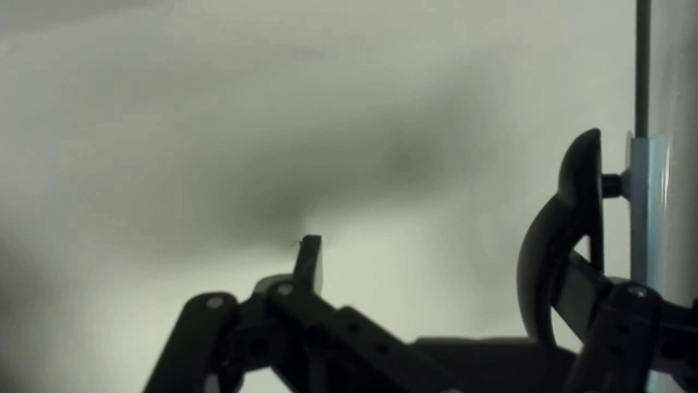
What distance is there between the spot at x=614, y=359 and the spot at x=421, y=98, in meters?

Approx. 0.124m

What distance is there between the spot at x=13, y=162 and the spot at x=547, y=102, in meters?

Approx. 0.223m

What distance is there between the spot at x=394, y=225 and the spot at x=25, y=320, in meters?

Approx. 0.151m

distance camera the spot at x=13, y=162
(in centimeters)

Approx. 13.8cm

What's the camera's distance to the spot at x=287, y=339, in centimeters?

Approx. 11.6cm

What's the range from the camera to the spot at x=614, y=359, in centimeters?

Approx. 8.1cm

